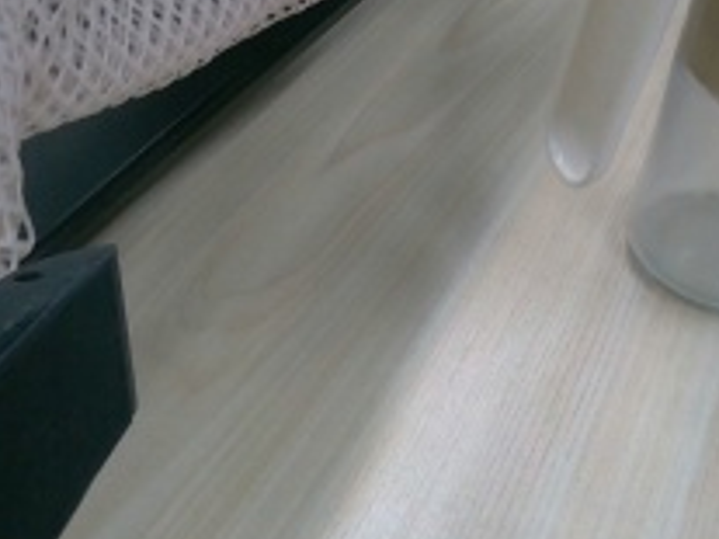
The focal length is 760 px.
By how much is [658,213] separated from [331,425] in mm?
116

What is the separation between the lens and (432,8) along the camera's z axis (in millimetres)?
352

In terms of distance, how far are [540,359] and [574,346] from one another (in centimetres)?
1.3

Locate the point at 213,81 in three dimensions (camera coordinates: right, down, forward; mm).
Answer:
(-58, -75, 302)

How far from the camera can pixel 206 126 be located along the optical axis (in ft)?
0.99

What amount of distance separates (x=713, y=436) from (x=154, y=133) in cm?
21.5

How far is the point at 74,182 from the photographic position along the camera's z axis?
26.8 centimetres

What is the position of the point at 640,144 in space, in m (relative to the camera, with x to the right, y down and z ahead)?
(0.112, -0.049, 0.288)

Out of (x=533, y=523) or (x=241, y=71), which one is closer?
(x=533, y=523)

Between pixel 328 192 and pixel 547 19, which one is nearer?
pixel 328 192

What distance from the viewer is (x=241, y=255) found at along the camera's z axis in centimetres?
26.2

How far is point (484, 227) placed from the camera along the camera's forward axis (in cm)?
26.4

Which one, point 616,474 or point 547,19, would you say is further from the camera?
point 547,19

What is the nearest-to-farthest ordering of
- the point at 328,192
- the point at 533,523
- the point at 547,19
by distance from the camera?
the point at 533,523, the point at 328,192, the point at 547,19

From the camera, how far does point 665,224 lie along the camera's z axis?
8.72 inches

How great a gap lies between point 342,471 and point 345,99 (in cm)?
16.2

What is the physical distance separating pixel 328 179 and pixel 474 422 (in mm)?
111

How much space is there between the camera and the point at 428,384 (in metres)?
0.23

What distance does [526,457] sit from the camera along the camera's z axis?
0.689 feet

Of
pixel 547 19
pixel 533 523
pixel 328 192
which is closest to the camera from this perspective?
pixel 533 523

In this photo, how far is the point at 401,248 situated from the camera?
0.853 ft

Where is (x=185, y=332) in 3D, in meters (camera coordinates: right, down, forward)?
(-0.054, 0.019, 0.244)

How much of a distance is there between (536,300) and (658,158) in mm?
60
